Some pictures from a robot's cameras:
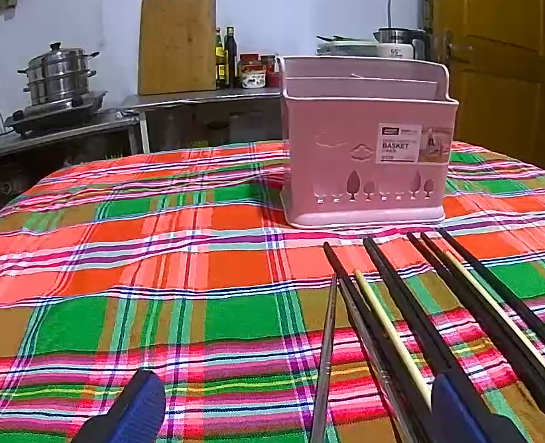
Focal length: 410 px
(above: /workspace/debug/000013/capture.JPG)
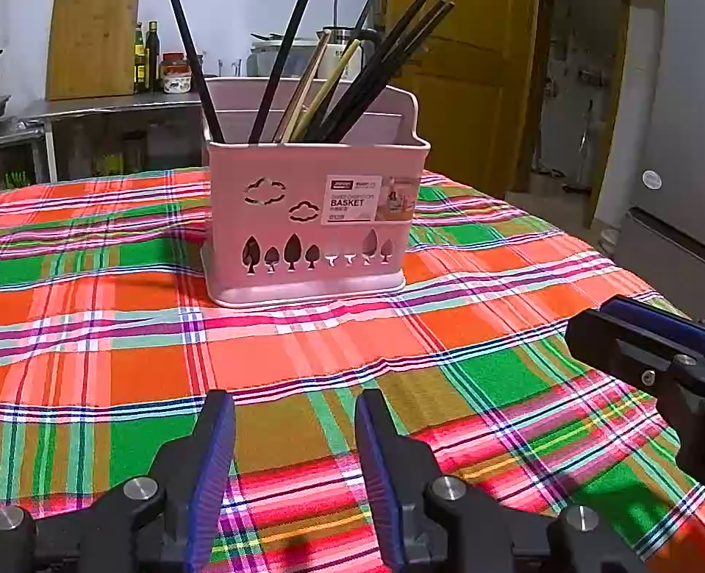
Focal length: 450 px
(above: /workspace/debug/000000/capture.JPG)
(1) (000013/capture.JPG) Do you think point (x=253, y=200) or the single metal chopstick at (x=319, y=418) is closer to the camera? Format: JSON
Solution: {"result": "single metal chopstick at (x=319, y=418)"}
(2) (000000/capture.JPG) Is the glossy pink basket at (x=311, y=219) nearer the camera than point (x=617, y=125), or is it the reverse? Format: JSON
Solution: {"result": "glossy pink basket at (x=311, y=219)"}
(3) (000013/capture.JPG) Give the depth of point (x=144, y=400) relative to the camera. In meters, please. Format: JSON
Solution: {"result_m": 0.095}
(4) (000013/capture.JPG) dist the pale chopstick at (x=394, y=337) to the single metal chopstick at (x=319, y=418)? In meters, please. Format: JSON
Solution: {"result_m": 0.065}
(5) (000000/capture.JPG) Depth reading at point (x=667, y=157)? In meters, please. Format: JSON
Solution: {"result_m": 0.916}
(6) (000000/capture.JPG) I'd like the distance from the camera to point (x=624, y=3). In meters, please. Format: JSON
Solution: {"result_m": 2.111}
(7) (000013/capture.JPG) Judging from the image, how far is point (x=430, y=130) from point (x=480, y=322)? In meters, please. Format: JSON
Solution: {"result_m": 0.173}
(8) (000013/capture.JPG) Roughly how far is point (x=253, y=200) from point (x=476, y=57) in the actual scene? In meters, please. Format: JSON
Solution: {"result_m": 1.581}
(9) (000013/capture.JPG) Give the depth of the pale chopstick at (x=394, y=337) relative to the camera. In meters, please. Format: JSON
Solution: {"result_m": 0.202}
